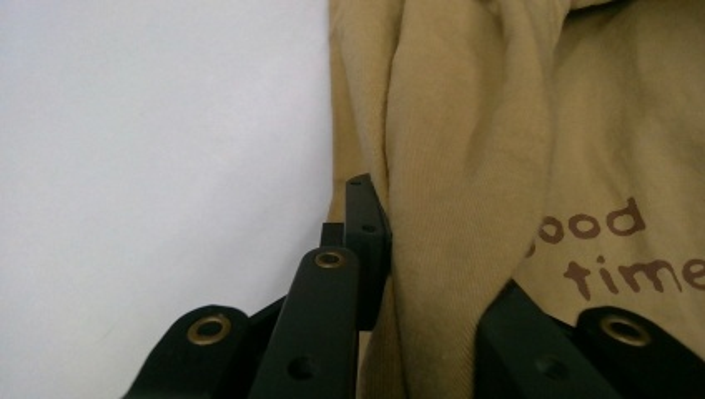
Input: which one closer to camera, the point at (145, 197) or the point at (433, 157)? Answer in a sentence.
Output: The point at (433, 157) is nearer.
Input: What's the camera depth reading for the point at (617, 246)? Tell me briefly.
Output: About 10.0 cm from the camera.
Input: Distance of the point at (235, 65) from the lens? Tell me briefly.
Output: Looks like 16.7 cm.
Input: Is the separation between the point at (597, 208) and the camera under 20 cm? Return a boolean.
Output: True
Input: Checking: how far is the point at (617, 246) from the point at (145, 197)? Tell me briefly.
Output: Just about 16.3 cm.
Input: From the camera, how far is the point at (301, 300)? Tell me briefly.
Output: Approximately 6.3 cm.
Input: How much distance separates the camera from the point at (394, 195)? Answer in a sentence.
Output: Its depth is about 8.7 cm.
